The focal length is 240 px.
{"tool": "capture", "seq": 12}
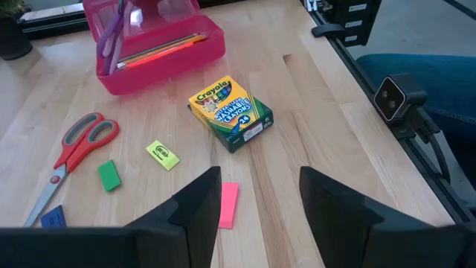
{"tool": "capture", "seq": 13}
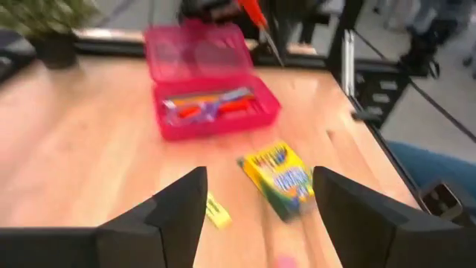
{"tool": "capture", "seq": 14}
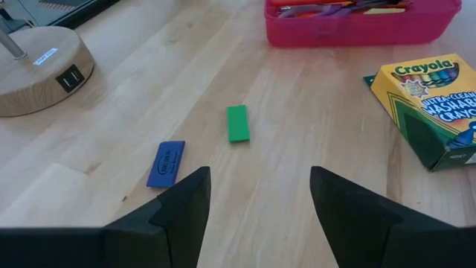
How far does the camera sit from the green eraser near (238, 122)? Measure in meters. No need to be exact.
around 0.23 metres
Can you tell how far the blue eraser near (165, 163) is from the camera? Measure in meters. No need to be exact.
around 0.20 metres
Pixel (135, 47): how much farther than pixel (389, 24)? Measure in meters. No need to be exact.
around 0.08 metres
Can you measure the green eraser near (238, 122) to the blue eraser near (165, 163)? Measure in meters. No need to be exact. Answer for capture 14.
around 0.07 metres
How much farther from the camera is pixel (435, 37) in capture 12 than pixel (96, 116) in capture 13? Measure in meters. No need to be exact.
1.31 metres
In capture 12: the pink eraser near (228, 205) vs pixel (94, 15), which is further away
pixel (94, 15)
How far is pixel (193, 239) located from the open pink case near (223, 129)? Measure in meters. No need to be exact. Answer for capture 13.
around 0.32 metres
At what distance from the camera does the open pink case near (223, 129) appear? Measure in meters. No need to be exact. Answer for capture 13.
around 0.40 metres
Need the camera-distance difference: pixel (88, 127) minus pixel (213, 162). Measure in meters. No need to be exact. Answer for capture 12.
around 0.05 metres
